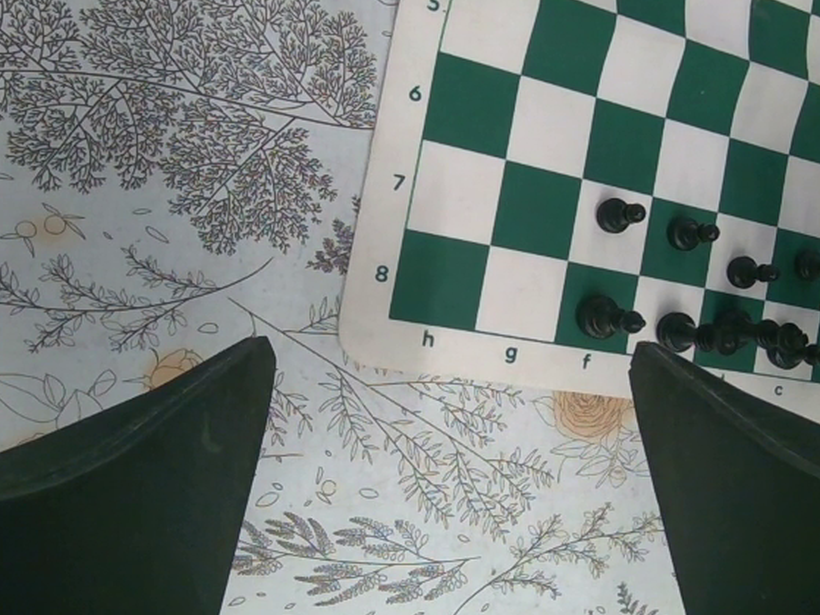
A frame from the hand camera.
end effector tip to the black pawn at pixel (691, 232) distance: 7.2 in
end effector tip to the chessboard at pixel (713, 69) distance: 8.8 in
